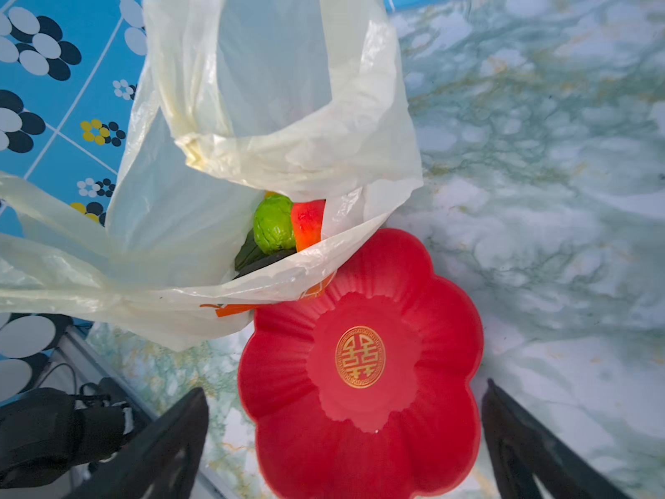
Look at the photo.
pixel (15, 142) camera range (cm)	51
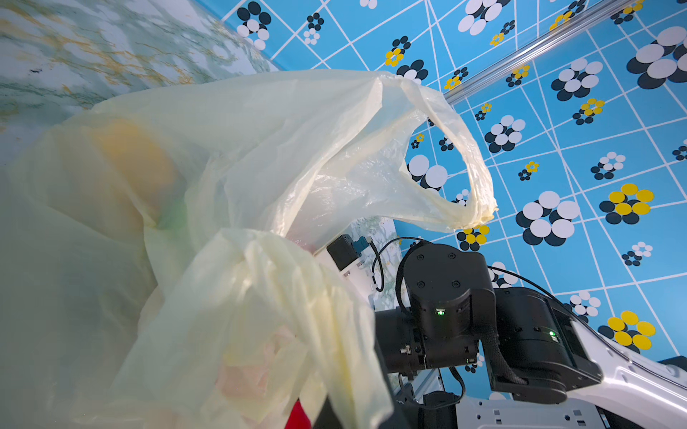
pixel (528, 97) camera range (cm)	74
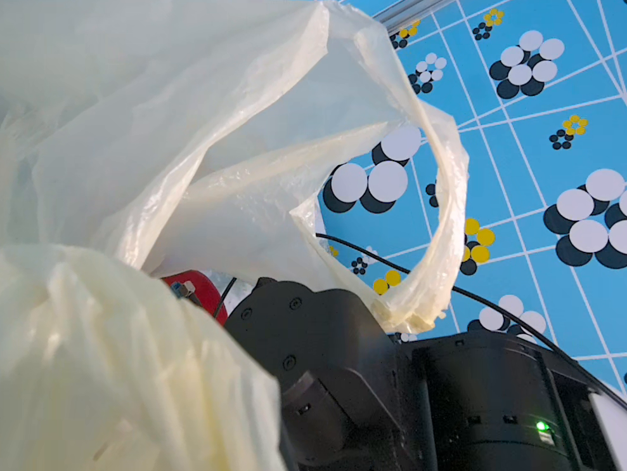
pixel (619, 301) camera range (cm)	71
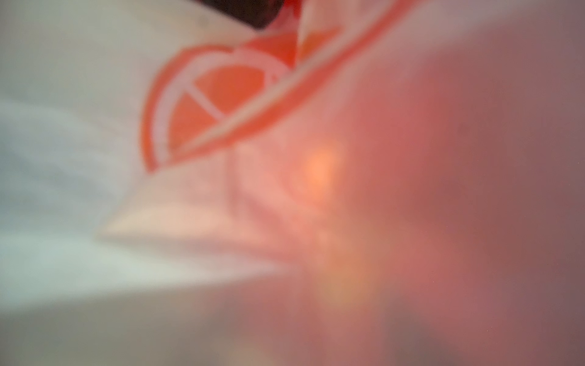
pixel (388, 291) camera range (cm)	9
